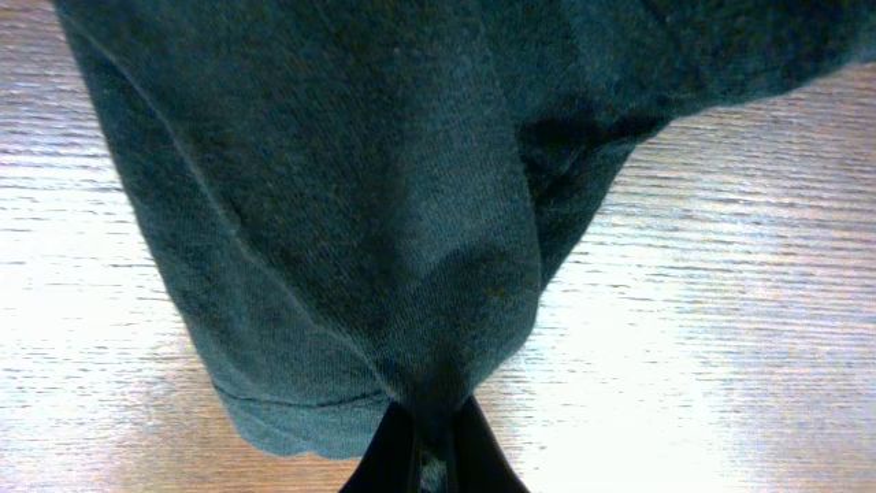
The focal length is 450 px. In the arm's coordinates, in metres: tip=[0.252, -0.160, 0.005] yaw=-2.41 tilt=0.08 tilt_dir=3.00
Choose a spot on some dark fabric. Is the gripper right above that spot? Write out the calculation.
Dark fabric: pixel (372, 148)
Going straight down, the gripper lands at: (432, 349)
Offset right in the picture ≈ -0.011 m
Offset up in the picture ≈ 0.053 m
Picture right, in the arm's axes = (cos(yaw), sin(yaw)) = (cos(-2.41), sin(-2.41)) = (-0.744, -0.668)
Picture up, in the arm's axes = (-sin(yaw), cos(yaw)) = (0.668, -0.744)
Move = offset right × picture right + offset up × picture up = -0.011 × (-0.744, -0.668) + 0.053 × (0.668, -0.744) = (0.044, -0.032) m
New position = tip + move = (0.252, -0.160) + (0.044, -0.032) = (0.296, -0.192) m
Distance to move = √(0.044² + (-0.032)²) = 0.054 m
Lined up (within 0.02 m)? 0.054 ≥ 0.02, so no
